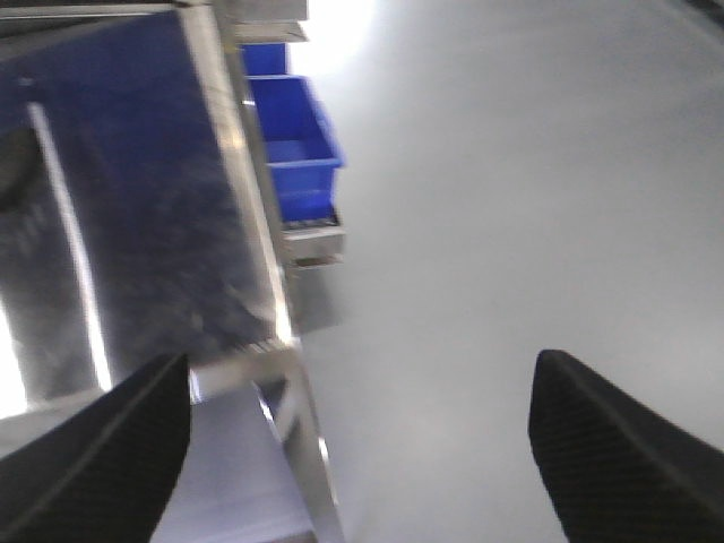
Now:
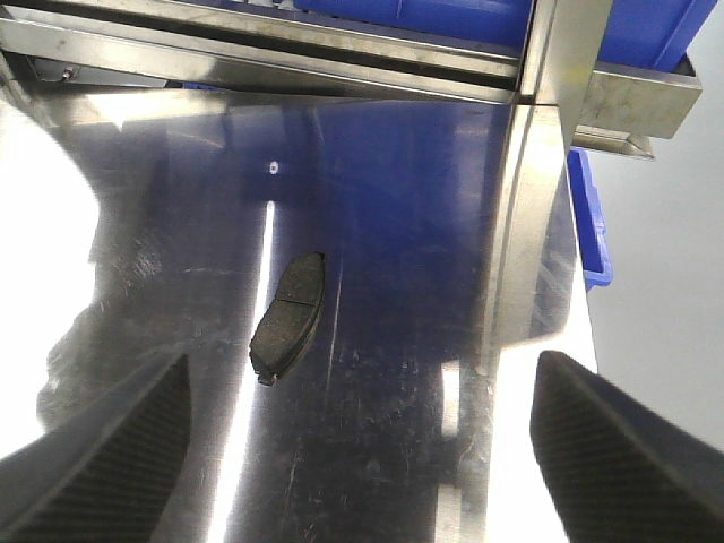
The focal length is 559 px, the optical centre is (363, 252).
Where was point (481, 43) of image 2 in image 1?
out of view
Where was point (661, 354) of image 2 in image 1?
[411, 222]
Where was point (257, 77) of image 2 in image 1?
out of view
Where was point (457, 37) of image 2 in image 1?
out of view
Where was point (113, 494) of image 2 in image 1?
on the gripper
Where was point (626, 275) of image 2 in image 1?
[374, 175]
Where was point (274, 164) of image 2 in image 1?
out of view
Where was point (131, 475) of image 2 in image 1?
on the gripper
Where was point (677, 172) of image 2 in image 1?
[397, 91]
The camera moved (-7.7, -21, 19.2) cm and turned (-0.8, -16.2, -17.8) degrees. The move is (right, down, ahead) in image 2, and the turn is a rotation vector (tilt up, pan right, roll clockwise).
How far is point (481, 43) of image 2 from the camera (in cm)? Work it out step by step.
In image 1: out of view, so can't triangulate
Depth by eye ≈ 63.2 cm
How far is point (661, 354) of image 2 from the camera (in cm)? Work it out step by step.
In image 1: (411, 222)
Lens distortion: small
Without the rotation = (411, 222) rotated by (0.8, 16.2, 17.8) degrees = (585, 255)
Shift in y = 255 − 354 = -99 px
Pixels from centre = 255 − 252 = 3 px
Depth = (focal length × move down − pixels from centre × move ahead) / shift = (559 × (-21) − 3 × 19.2) / (-99) = (-11739 − 57.6) / (-99) = -11796.6 / (-99) = 119.2 cm
